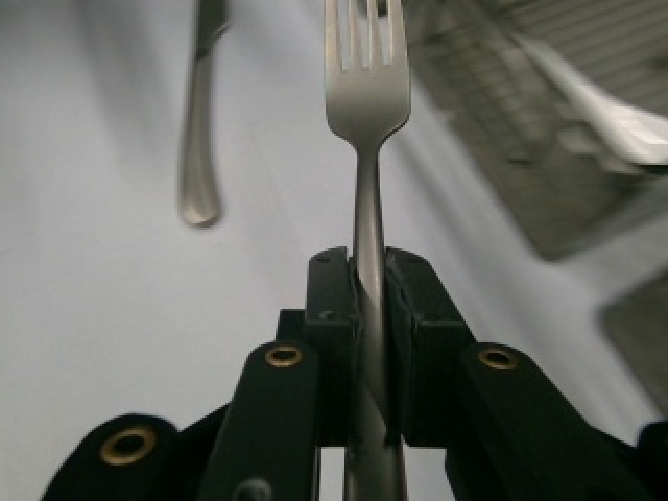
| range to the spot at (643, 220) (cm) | 21.5 |
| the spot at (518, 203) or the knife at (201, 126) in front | spot at (518, 203) |
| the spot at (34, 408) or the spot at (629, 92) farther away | spot at (629, 92) |
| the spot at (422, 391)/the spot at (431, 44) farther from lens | spot at (431, 44) |
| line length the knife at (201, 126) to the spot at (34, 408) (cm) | 15.7 |
